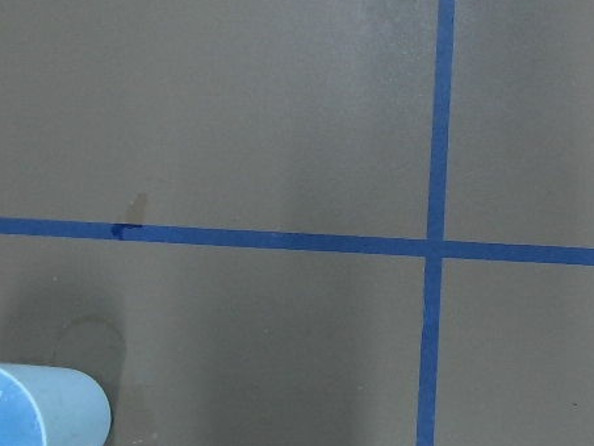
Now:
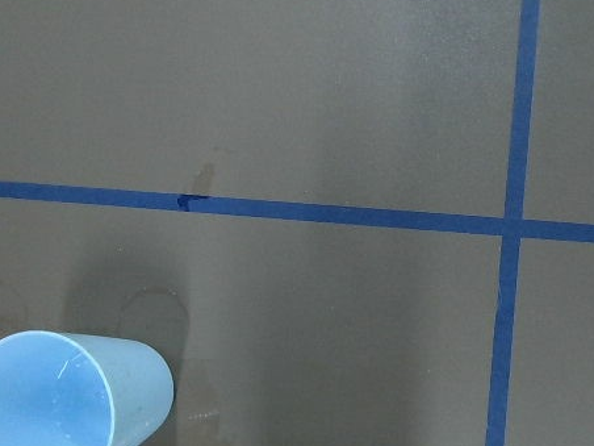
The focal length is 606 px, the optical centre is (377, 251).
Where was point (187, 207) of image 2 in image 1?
[121, 236]
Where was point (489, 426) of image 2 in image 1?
[418, 438]
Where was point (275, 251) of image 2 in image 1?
[209, 277]
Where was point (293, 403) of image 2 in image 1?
[229, 424]
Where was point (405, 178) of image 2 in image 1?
[333, 204]
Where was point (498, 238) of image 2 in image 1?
[422, 259]
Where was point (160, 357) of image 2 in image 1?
[97, 384]
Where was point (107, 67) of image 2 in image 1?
[40, 102]
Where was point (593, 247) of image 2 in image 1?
[509, 265]
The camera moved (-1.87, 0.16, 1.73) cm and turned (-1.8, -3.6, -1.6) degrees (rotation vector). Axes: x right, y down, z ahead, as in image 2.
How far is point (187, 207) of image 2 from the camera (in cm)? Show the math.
In image 1: (121, 236)
Lens distortion: small
Corrected for the turn = (121, 236) rotated by (1.8, 3.6, 1.6) degrees = (165, 211)
Shift in x = 165 − 187 = -22 px
Pixels from centre = 165 − 377 = -212 px
Depth = (focal length × move right − pixels from centre × move ahead) ÷ shift = (606 × (-1.87) − (-212) × 1.73) ÷ (-22) = (-1133.22 − (-366.76)) ÷ (-22) = -766.46 ÷ (-22) = 34.8 cm
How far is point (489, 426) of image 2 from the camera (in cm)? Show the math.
In image 1: (418, 438)
Lens distortion: small
Corrected for the turn = (418, 438) rotated by (1.8, 3.6, 1.6) degrees = (451, 420)
Shift in x = 451 − 489 = -38 px
Pixels from centre = 451 − 377 = 74 px
Depth = (focal length × move right − pixels from centre × move ahead) ÷ shift = (606 × (-1.87) − 74 × 1.73) ÷ (-38) = (-1133.22 − 128.02) ÷ (-38) = -1261.24 ÷ (-38) = 33.2 cm
